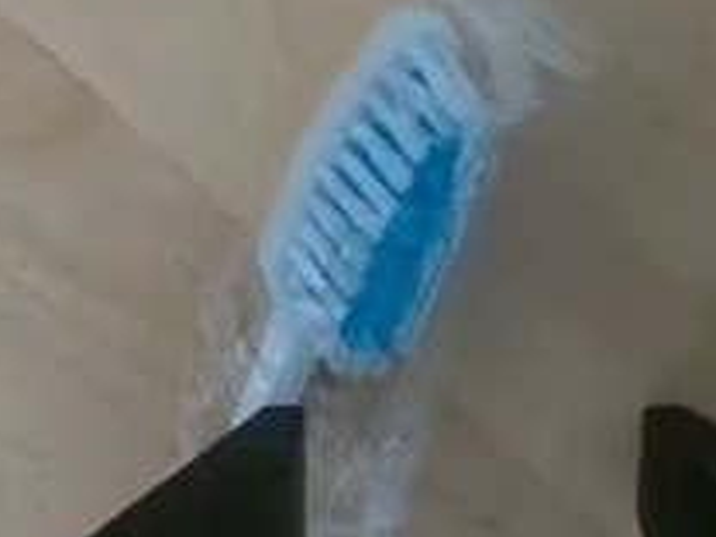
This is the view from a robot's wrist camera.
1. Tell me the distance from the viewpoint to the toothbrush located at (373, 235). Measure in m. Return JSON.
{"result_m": 0.101}
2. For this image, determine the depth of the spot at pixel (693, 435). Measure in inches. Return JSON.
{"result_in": 3.8}
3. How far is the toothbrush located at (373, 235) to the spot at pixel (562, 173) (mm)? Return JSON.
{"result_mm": 18}
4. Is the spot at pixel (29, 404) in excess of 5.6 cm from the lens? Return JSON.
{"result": true}
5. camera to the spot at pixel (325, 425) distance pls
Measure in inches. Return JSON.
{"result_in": 4.4}
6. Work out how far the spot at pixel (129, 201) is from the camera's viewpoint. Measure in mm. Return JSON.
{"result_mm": 112}
